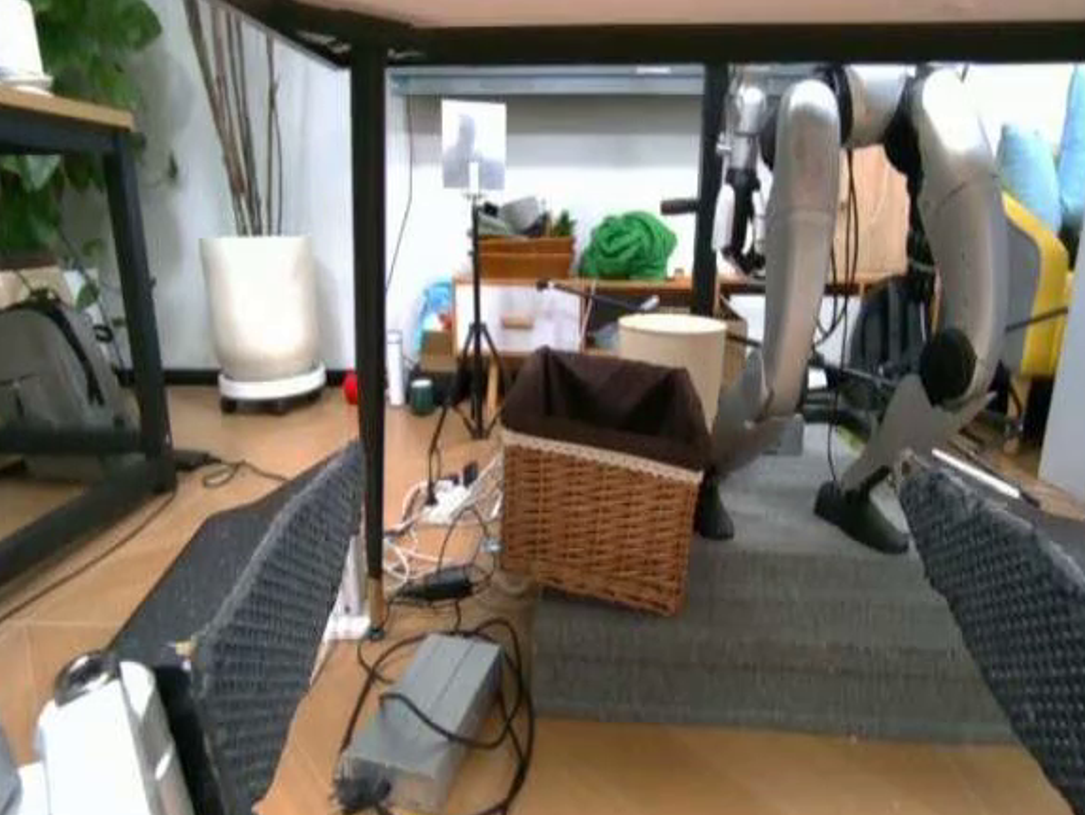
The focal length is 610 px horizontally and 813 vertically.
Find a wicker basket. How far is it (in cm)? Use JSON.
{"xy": [596, 520], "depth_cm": 93.2}
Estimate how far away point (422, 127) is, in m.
2.453
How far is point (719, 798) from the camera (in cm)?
81.0
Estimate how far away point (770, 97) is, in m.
1.068
